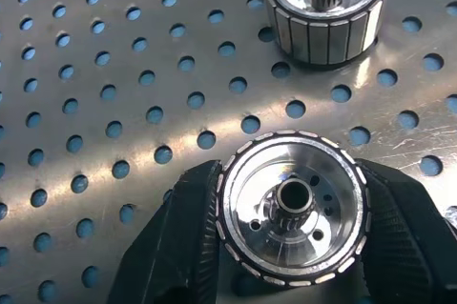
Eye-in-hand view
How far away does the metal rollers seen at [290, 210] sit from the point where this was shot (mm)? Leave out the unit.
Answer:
83
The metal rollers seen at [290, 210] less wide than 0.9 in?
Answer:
No.
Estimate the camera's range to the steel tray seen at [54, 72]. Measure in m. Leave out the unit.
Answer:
0.150
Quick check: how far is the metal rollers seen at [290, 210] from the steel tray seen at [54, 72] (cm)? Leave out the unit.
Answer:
11.5
